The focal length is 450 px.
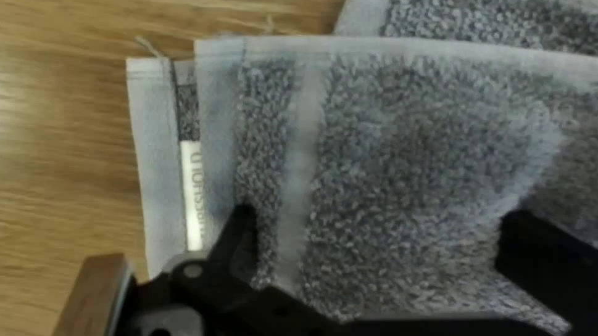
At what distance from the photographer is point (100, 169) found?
0.168m

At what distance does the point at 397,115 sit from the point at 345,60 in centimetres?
2.4

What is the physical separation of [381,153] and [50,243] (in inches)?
5.22

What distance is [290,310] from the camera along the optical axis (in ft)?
0.295

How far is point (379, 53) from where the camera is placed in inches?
5.52

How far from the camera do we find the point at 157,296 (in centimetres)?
11.1

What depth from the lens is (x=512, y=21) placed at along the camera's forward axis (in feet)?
0.458

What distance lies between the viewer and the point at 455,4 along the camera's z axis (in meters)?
0.139

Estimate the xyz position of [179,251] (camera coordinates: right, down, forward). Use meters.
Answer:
(-0.043, 0.030, 0.165)

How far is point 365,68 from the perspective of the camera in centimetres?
14.1

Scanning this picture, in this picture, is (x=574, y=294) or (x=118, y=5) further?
(x=118, y=5)

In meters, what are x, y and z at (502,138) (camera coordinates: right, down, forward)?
(0.065, -0.009, 0.144)

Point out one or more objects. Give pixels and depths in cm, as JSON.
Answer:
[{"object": "white label", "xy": [192, 195], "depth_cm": 15.9}]

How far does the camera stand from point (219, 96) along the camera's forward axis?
148mm

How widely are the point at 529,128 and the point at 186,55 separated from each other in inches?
4.48

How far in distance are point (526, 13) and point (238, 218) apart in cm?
10.9
